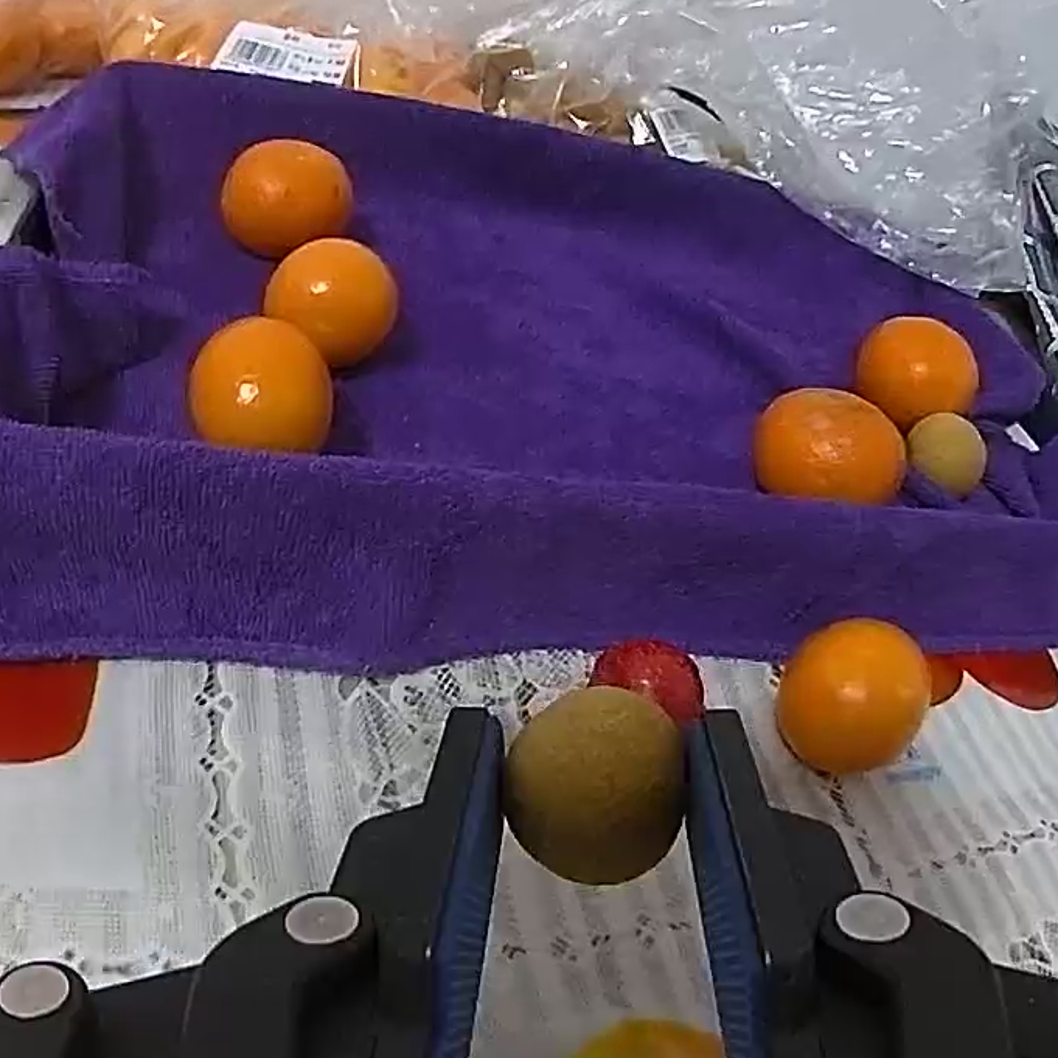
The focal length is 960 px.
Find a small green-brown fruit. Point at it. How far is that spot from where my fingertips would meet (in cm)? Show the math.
Where the fingertips would meet: pixel (590, 742), depth ~ 13.1 cm
Small green-brown fruit: pixel (595, 785), depth ~ 11.3 cm
Forward = object depth - fingertip depth = 11.3 - 13.1 = -1.8 cm
Right of the fingertips ~ 0.1 cm
Down from the fingertips ~ 0.1 cm
Total distance = sqrt(forward**2 + right**2 + down**2) = sqrt((-1.8)**2 + 0.1**2 + 0.1**2) = 1.8 cm
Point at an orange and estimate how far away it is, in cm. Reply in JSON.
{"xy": [852, 692], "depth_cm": 18.3}
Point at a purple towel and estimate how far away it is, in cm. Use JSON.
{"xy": [546, 490], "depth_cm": 17.7}
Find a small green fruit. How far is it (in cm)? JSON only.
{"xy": [945, 451], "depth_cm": 28.1}
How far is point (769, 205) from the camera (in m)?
0.370
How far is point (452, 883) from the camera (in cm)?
8.7
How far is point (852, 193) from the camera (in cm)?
38.7
